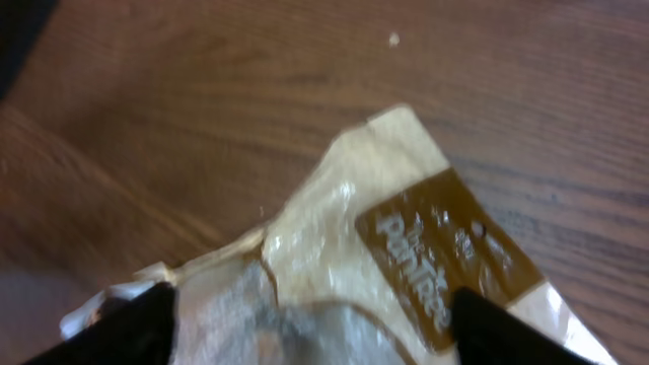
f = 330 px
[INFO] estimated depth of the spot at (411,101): 18.9 cm
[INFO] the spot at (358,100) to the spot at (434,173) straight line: 6.3 cm
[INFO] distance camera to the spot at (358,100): 19.8 cm
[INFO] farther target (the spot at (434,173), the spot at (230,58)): the spot at (230,58)
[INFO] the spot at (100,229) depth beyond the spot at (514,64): 5.3 cm
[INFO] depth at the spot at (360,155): 18.0 cm
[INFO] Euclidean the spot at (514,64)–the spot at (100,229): 28.5 cm
